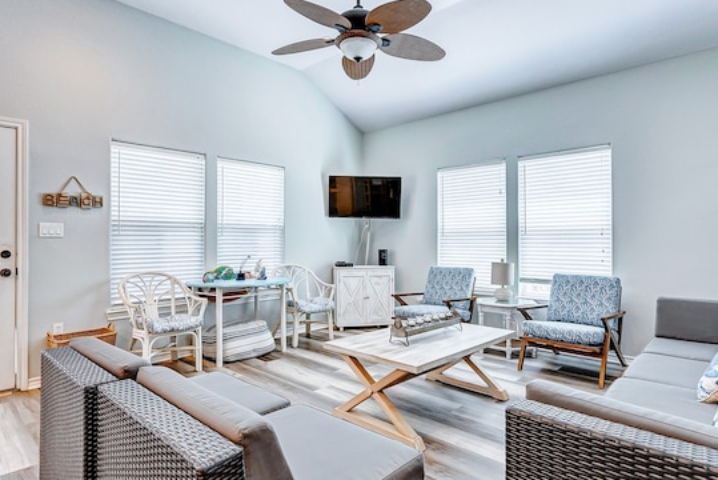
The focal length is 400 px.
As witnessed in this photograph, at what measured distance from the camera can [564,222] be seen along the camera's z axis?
4355 mm

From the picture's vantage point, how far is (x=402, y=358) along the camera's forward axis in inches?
98.3

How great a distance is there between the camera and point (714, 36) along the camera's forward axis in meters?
3.46

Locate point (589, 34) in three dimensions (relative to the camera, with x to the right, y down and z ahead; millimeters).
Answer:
(2058, -1830, 3689)

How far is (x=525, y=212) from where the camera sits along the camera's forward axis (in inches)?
183

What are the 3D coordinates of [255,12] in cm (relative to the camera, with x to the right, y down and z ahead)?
(-99, -217, 397)

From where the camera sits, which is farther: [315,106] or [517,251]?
[315,106]

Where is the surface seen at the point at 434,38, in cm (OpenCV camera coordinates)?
(77, -204, 419)

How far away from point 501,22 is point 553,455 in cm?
387

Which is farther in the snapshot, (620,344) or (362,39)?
(620,344)

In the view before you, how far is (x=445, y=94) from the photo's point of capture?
4984 millimetres

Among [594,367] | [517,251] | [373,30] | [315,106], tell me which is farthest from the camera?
[315,106]

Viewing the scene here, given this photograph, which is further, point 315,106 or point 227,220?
point 315,106

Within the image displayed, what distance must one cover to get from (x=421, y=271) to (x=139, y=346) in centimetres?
351

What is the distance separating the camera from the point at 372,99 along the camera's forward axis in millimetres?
5502

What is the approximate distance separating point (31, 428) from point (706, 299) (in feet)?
17.0

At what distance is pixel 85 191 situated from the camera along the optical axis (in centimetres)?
363

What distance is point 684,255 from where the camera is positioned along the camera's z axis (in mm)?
3650

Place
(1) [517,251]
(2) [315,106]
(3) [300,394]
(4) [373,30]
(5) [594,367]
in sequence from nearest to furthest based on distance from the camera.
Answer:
(4) [373,30]
(3) [300,394]
(5) [594,367]
(1) [517,251]
(2) [315,106]

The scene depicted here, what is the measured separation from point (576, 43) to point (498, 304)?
8.50ft

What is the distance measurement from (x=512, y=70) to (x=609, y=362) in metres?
3.14

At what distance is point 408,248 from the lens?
578 cm

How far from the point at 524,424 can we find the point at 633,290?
3523 millimetres
